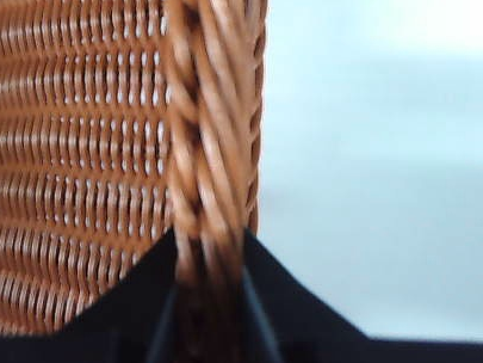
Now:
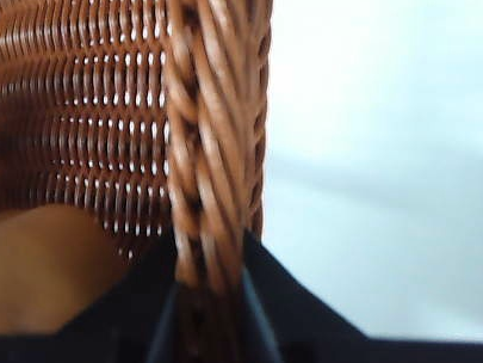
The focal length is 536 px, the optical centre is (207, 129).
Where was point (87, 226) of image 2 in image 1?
moved
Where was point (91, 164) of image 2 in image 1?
moved
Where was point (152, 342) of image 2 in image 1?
on the gripper
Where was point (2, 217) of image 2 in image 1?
moved
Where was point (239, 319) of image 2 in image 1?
on the gripper
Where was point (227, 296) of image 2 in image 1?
on the gripper
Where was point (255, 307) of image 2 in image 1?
on the gripper
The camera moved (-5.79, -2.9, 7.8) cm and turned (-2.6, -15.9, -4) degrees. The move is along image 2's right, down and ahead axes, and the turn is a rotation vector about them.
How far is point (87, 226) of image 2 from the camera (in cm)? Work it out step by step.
In image 1: it moved, so can't triangulate
Depth ≈ 17.9 cm
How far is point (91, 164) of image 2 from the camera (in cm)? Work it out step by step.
In image 1: it moved, so can't triangulate
Depth ≈ 19.9 cm
